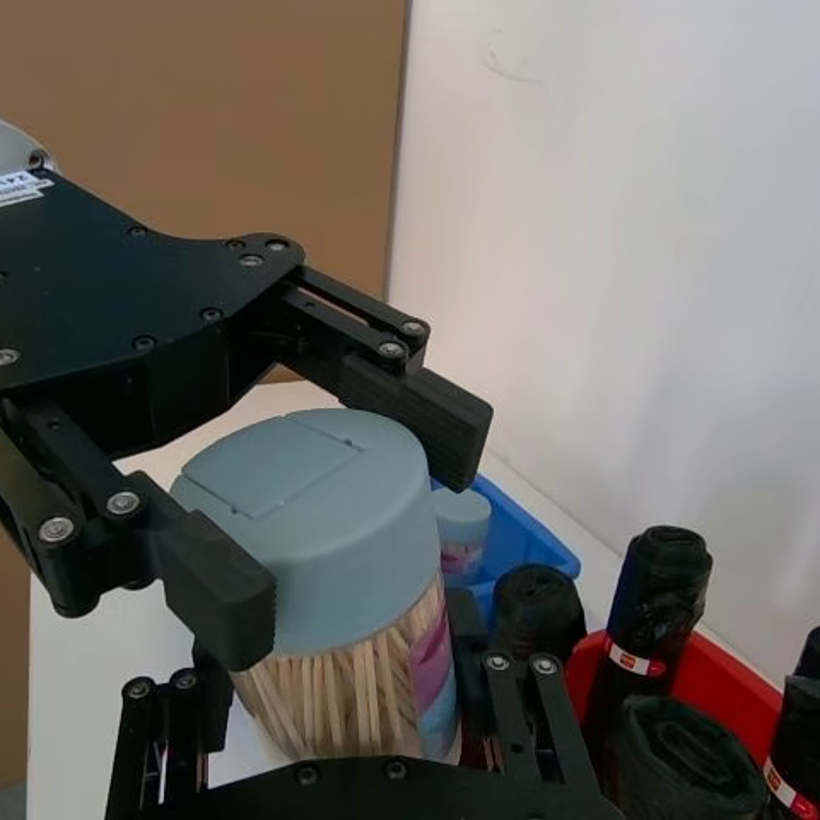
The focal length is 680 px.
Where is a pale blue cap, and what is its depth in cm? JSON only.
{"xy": [322, 491], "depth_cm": 11.6}
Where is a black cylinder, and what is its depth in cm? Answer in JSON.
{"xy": [656, 610], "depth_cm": 34.2}
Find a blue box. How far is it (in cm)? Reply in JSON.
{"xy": [520, 538], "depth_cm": 52.3}
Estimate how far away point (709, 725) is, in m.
0.24
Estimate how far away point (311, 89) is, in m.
0.79
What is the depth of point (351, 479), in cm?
11.8
